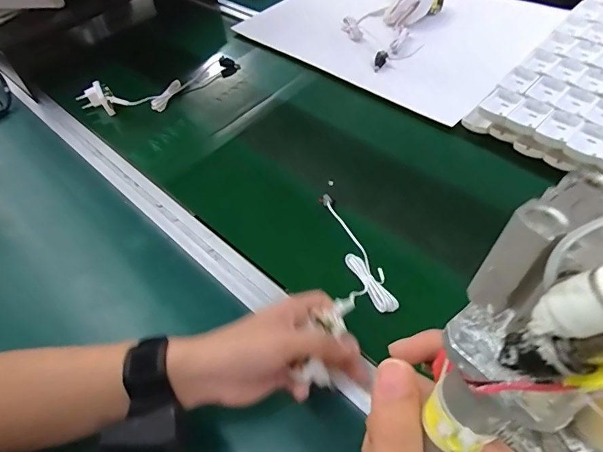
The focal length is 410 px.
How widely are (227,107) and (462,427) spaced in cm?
64.9

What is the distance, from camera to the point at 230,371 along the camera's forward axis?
315 millimetres

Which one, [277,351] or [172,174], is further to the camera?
[172,174]

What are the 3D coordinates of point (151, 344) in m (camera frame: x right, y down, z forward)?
(-0.124, 0.098, 0.330)

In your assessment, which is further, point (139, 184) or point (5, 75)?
point (5, 75)

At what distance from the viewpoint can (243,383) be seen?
32.4 centimetres

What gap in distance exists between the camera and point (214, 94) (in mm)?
728

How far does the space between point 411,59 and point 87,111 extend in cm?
58.6

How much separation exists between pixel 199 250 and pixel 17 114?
19.31 inches

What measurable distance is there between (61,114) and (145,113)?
17.8 centimetres

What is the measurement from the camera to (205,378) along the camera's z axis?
313 millimetres

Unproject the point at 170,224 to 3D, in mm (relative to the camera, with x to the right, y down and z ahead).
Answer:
(-180, -2, 551)

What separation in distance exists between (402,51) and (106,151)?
1.748 feet

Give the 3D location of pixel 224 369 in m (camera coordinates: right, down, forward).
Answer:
(-0.060, 0.111, 0.314)

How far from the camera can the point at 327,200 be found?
0.534 meters

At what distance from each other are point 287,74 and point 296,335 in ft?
1.844

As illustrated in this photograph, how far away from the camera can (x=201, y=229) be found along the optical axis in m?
0.518

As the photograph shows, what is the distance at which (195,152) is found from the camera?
0.637 meters

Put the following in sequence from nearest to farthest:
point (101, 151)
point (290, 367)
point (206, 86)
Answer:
point (290, 367), point (101, 151), point (206, 86)

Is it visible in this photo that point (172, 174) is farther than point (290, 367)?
Yes

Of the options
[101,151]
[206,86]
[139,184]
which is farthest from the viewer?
[206,86]

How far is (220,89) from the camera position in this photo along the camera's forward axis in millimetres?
736

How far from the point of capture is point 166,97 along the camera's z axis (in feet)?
2.345
